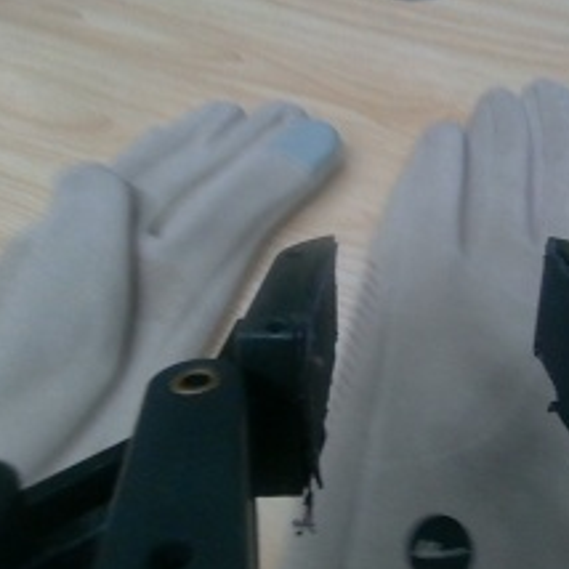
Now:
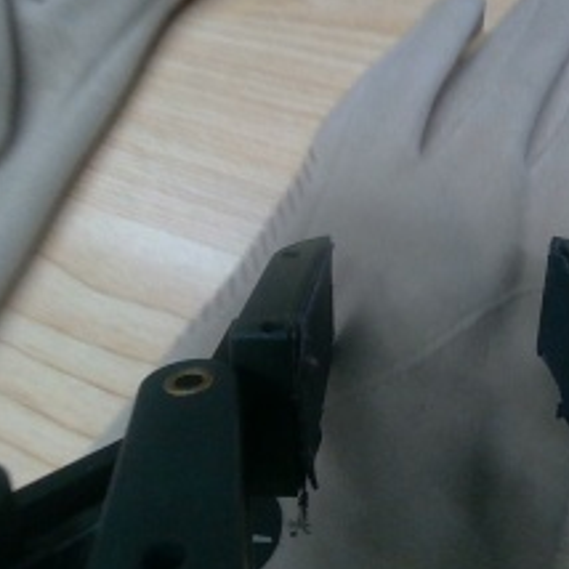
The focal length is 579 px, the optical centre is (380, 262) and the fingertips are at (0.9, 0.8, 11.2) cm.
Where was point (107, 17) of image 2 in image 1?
[212, 250]
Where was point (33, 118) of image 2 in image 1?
[141, 351]
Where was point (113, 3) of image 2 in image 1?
[218, 238]
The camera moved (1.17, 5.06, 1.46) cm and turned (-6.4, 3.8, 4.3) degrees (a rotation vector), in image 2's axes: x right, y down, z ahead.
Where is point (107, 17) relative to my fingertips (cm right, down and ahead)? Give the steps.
Match in image 1: (212, 250)
Lens distortion: small
With the camera's turn undone = (212, 250) rotated by (6.4, -3.8, -4.3) degrees = (165, 198)
Disparity in y = 198 - 17 = 181 px
Pixels from centre = 198 - 262 = -64 px
Depth = (focal length * move down - pixels from centre * move ahead) / disparity = (579 * 5.06 - (-64) * 1.46) / 181 = (2929.74 - (-93.44)) / 181 = 3023.18 / 181 = 16.7 cm
Right of the camera = (x - centre x) * depth / focal length = (107 - 380) * 16.7 / 579 = -7.9 cm
Down from the camera = (y - centre y) * depth / focal length = (17 - 262) * 16.7 / 579 = -7.1 cm
Offset = (right, down, depth) - fingertips = (-7.9, -7.1, 16.7) - (0.9, 0.8, 11.2) = (-8.8, -7.9, 5.5) cm
Between the fingers? no
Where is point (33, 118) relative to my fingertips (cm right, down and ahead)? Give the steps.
Match in image 1: (141, 351)
Lens distortion: small
With the camera's turn undone = (141, 351) rotated by (6.4, -3.8, -4.3) degrees = (103, 307)
Disparity in y = 307 - 118 = 189 px
Pixels from centre = 307 - 262 = 45 px
Depth = (focal length * move down - pixels from centre * move ahead) / disparity = (579 * 5.06 - 45 * 1.46) / 189 = (2929.74 - 65.7) / 189 = 2864.04 / 189 = 15.2 cm
Right of the camera = (x - centre x) * depth / focal length = (33 - 380) * 15.2 / 579 = -9.1 cm
Down from the camera = (y - centre y) * depth / focal length = (118 - 262) * 15.2 / 579 = -3.8 cm
Offset = (right, down, depth) - fingertips = (-9.1, -3.8, 15.2) - (0.9, 0.8, 11.2) = (-10.0, -4.6, 4.0) cm
Between the fingers? no
